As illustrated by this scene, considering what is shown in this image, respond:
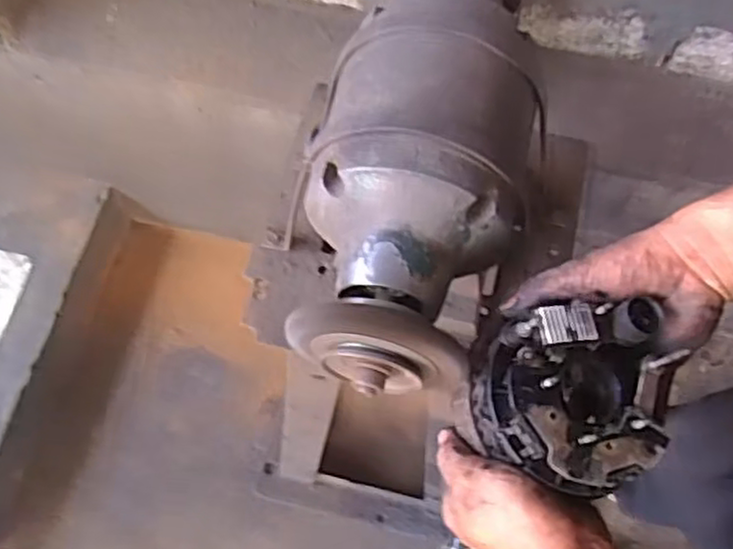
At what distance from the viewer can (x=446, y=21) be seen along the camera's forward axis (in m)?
0.524

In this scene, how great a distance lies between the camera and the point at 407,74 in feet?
1.641

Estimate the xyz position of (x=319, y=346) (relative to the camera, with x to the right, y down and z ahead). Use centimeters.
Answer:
(-3.2, 4.9, 48.1)

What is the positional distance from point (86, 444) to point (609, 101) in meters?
1.149

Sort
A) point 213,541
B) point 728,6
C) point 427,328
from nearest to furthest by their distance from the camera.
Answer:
1. point 427,328
2. point 728,6
3. point 213,541

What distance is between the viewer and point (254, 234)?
145.6 cm

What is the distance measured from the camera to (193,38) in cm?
111.1

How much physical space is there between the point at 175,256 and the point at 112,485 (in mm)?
487

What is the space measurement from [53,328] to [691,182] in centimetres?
114.2

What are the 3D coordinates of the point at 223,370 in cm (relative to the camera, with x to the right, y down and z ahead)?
(-28.5, 19.2, 141.9)

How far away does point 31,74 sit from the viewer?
115.3 centimetres

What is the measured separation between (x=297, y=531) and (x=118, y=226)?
0.713 meters

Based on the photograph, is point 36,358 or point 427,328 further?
point 36,358

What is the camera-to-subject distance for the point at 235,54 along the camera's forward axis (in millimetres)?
1108

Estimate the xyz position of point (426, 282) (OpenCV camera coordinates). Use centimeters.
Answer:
(4.1, 0.6, 48.5)

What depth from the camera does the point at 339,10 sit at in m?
1.116

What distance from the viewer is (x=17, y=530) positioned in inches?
50.91

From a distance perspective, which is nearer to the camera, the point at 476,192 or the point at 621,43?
the point at 476,192

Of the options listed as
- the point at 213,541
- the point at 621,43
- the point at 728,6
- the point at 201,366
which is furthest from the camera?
the point at 201,366

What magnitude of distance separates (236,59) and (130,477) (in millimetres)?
775

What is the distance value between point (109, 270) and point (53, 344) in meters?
0.183

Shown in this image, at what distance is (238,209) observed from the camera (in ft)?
4.490

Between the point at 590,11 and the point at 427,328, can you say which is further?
the point at 590,11
